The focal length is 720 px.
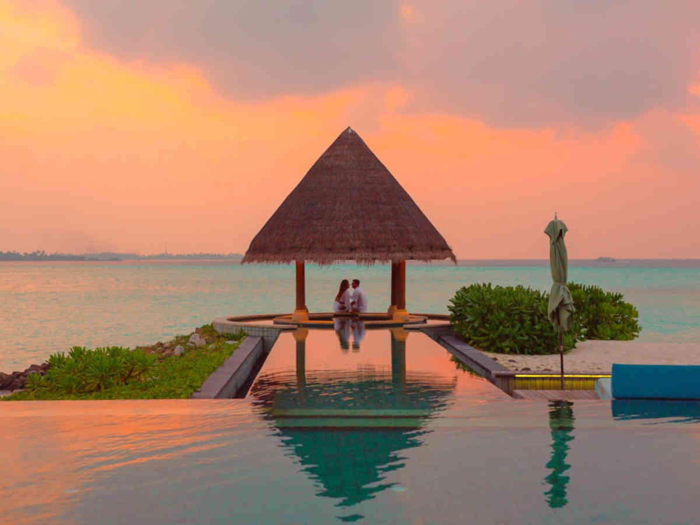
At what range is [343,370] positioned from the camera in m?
10.2

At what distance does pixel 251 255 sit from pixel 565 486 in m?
13.6

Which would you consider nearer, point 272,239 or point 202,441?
point 202,441

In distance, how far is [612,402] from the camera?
8039 millimetres

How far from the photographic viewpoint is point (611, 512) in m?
4.63

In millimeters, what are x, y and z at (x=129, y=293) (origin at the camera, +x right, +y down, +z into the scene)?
(-23571, 3269, 76812)

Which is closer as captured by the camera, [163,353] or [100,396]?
[100,396]

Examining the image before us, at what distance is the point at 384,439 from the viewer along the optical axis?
632 cm

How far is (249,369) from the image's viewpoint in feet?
40.6

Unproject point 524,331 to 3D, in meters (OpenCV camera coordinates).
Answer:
(3.19, 1.26, 13.20)

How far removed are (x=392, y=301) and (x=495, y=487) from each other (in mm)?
12870

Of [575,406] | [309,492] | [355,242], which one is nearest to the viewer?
[309,492]

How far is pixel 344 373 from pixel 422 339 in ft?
15.6

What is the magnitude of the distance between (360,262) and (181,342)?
4435 millimetres

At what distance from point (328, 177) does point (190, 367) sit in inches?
306

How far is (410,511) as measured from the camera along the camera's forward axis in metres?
4.59

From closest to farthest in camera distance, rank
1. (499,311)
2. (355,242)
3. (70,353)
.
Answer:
(70,353) → (499,311) → (355,242)

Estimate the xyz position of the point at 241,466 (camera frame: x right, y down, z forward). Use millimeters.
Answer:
(-836, 1566, 5527)

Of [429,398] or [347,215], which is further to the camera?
[347,215]

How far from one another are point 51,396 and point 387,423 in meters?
4.67

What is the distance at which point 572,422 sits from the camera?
695 centimetres

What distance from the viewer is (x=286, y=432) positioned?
21.5 feet

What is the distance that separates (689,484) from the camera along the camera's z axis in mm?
5172
